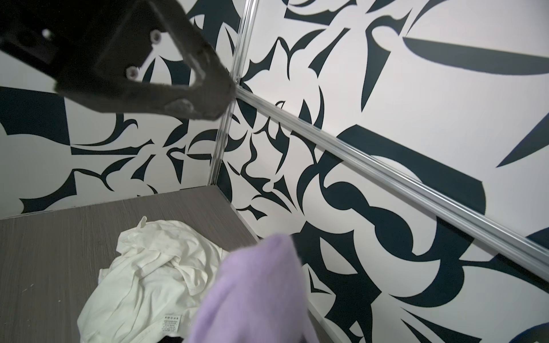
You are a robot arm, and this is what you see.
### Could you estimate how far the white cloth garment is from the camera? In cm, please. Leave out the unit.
40.9

